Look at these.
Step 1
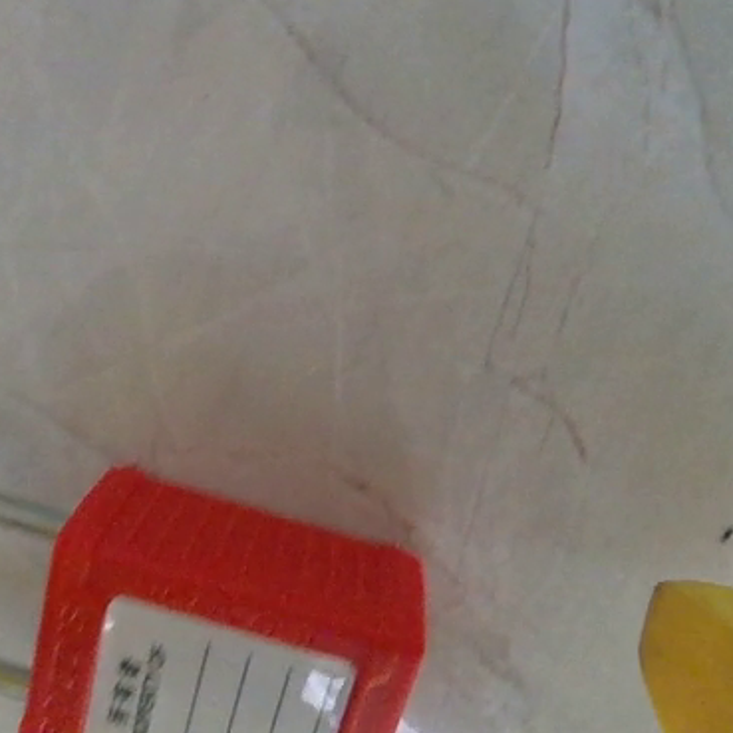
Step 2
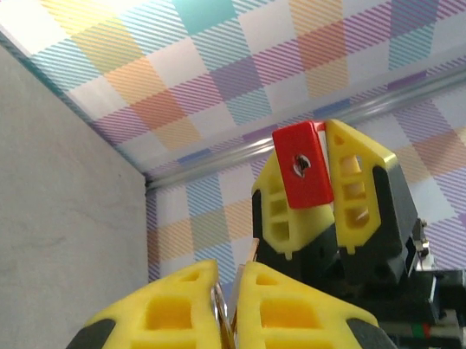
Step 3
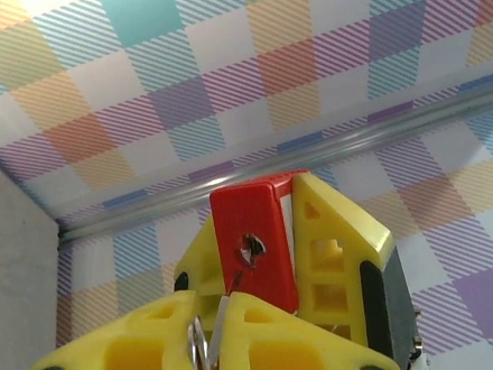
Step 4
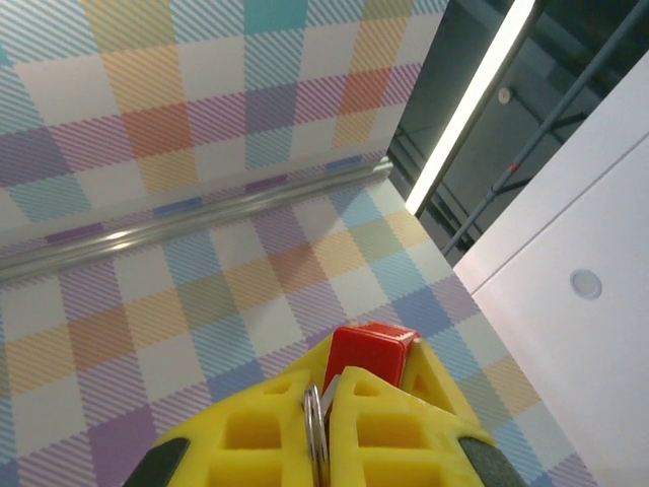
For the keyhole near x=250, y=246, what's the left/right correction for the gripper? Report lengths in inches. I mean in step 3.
right by 0.5in
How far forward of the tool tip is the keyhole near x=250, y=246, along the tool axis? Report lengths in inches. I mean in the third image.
approximately 1.4in
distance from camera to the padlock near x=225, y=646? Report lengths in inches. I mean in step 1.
approximately 3.8in
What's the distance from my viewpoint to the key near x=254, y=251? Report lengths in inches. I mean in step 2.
approximately 6.6in
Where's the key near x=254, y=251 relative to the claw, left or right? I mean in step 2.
right
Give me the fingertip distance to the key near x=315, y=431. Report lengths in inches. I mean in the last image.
approximately 1.0in
